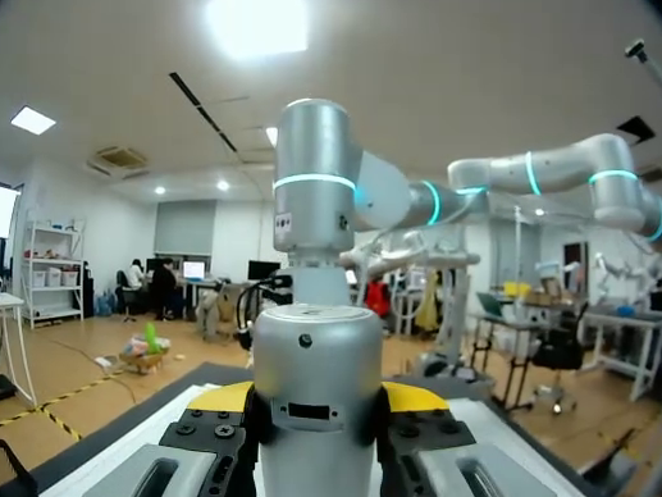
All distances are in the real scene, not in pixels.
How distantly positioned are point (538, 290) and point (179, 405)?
15.075 feet

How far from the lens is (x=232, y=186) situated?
4549mm

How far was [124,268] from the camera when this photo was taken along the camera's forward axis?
13.753 feet

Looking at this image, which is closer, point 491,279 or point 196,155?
point 196,155

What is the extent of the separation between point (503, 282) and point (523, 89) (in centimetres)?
363.6

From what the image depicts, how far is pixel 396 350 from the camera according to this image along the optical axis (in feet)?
11.467

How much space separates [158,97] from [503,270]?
5704mm

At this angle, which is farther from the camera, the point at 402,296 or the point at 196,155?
the point at 402,296

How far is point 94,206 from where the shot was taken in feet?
11.393

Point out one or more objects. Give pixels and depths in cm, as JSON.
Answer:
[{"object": "probe", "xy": [316, 413], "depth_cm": 7.8}]

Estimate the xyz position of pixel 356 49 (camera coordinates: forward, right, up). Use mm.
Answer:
(1642, 204, 1512)

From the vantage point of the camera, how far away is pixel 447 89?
1958mm

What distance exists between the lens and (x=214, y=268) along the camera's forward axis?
4.763 meters

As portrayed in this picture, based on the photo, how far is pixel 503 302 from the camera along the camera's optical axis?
3.856 meters

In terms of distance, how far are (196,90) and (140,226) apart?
12.715ft

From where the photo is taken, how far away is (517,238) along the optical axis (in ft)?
12.828

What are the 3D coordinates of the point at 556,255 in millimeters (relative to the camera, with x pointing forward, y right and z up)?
(3882, 4329, -35)

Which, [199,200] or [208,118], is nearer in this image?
[208,118]
